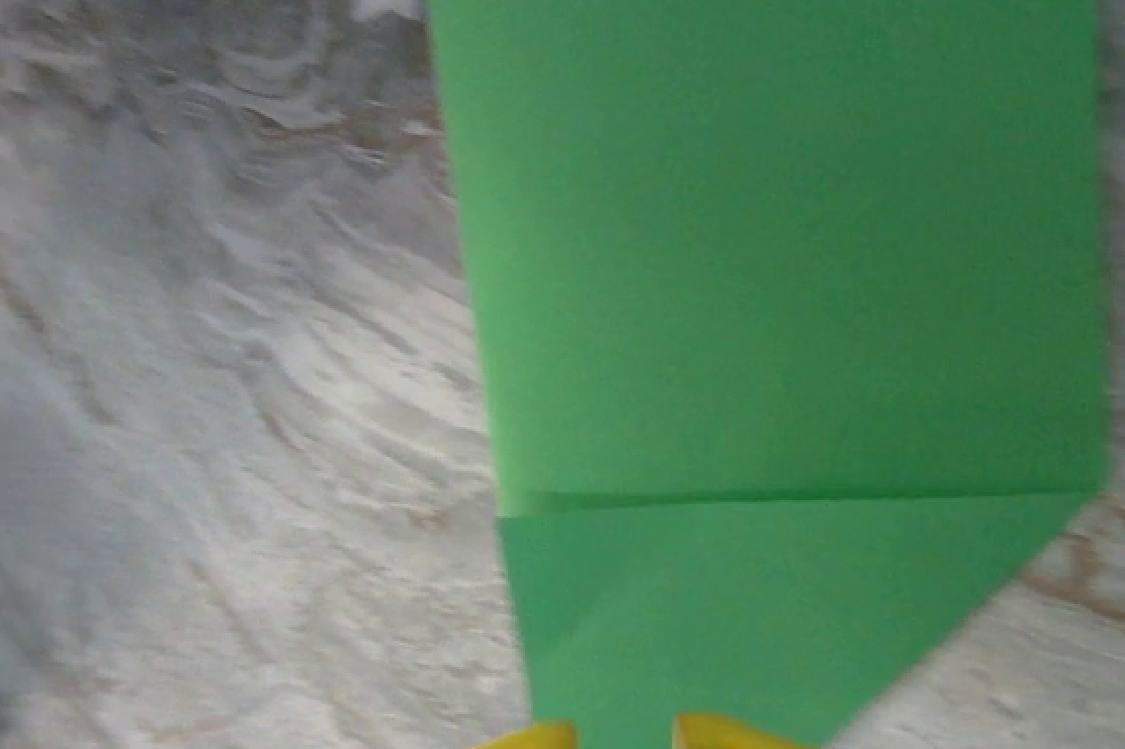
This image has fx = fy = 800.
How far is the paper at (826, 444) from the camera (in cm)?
14.3
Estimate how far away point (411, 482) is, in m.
0.189
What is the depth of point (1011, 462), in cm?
12.0
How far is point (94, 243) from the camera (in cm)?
26.3
